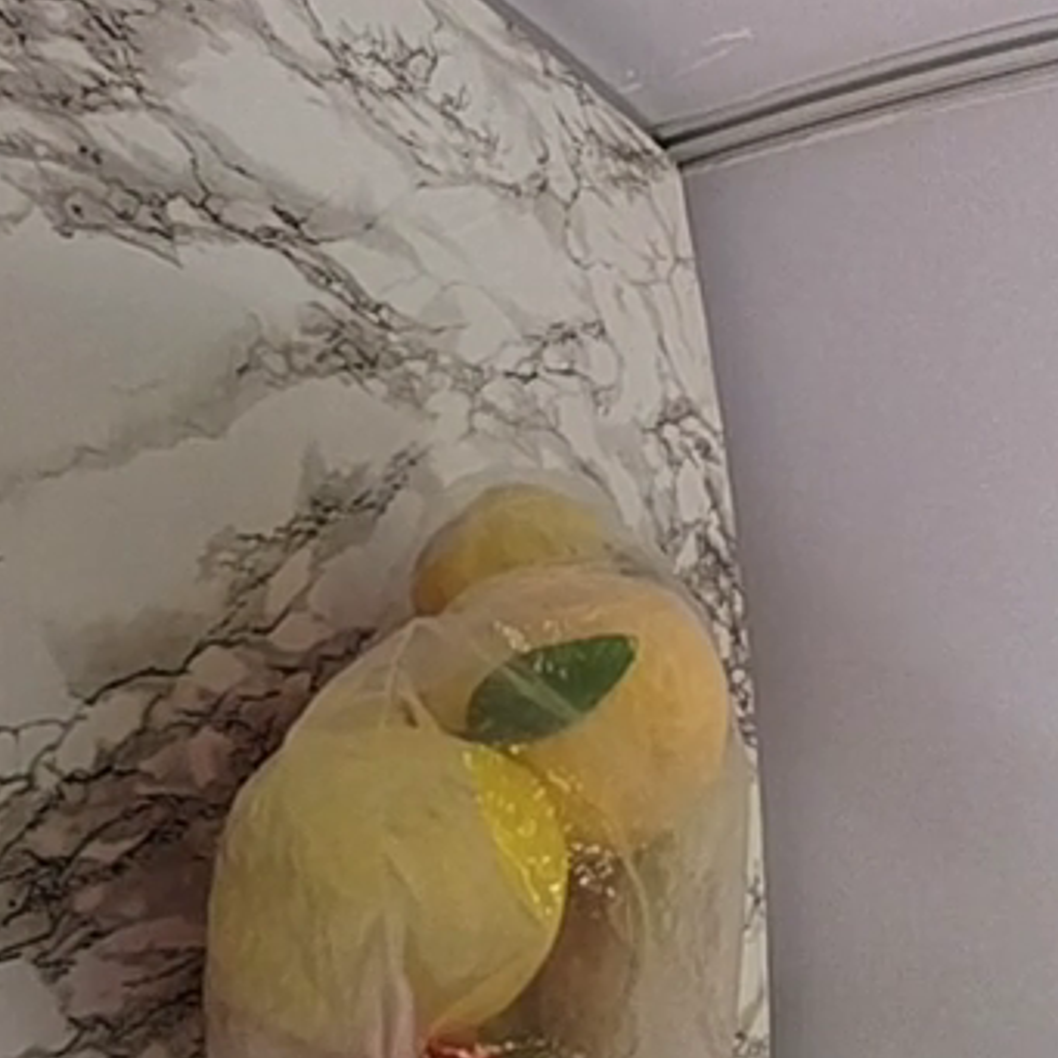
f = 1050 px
Relative to the camera, the yellow fruit seen at <383, 845> sits at a depth of 19.2 cm.
The real width of the yellow fruit seen at <383, 845> is roughly 6.9 cm.
The distance between the lens and the yellow ball seen at <637, 761> is 23.6 cm.
